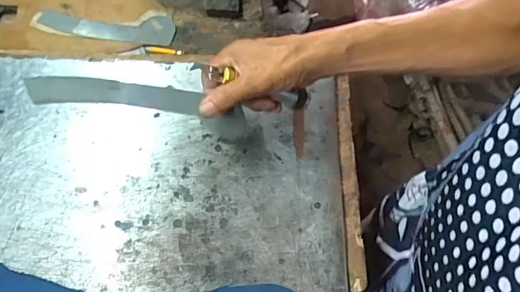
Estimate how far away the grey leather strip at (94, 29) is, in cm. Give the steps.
Endpoints: (33, 24), (176, 29)
Real span: about 21.9 cm
Apparent span = sqrt((176 - 33)^2 + (29 - 24)^2) = 143 px
Focal length: about 410 px
Distance = focal length * real span / apparent span = 410 * 21.9 / 143 = 62.8 cm
